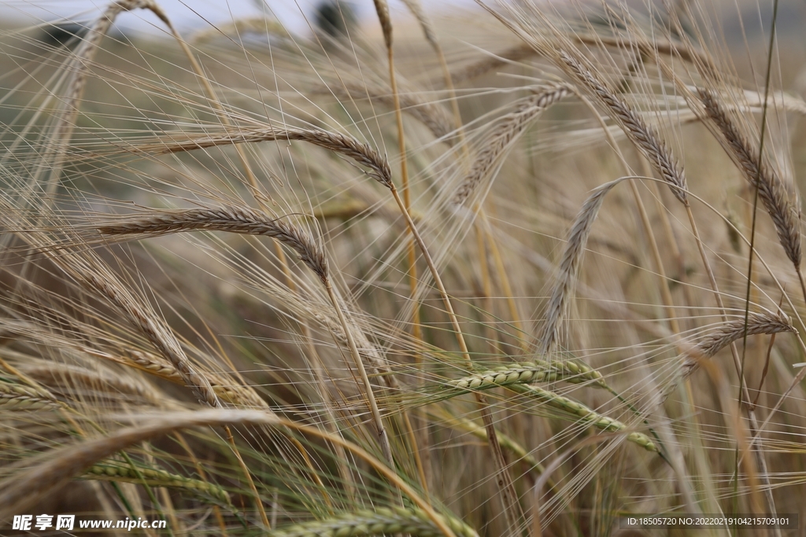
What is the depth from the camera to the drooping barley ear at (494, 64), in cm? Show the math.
Edges: (451, 78), (531, 48)
Actual size parallel to the image plane ≈ 4.7 cm
Size in pixels = √((531 − 451)² + (78 − 48)²) = 85 px
Focal length ≈ 1250 px
Distance from the camera = focal length × actual size / size in pixels = 1250 × 4.7 / 85 = 69.1 cm
